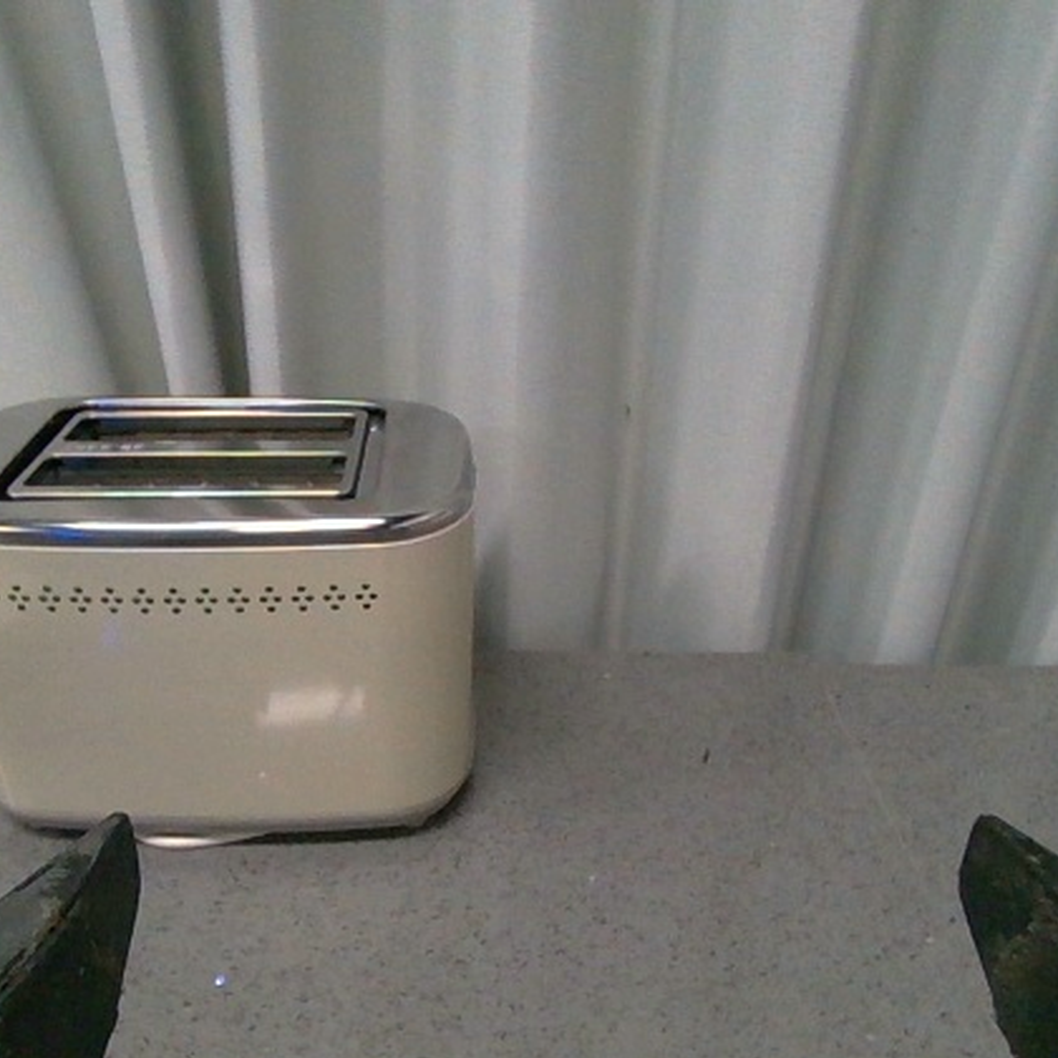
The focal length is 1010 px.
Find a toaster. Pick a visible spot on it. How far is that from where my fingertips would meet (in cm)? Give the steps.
Where the fingertips would meet: pixel (526, 842), depth ≈ 10.0 cm
Toaster: pixel (202, 603), depth ≈ 42.3 cm
Ahead = object depth - fingertip depth = 42.3 - 10.0 = 32.3 cm
Right of the fingertips ≈ -11.1 cm
Down from the fingertips ≈ -2.8 cm
Total distance = √(ahead² + right² + down²) = √(32.3² + (-11.1)² + (-2.8)²) = 34.3 cm
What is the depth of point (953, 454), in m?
0.589
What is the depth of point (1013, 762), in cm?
56.3
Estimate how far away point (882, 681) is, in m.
0.637
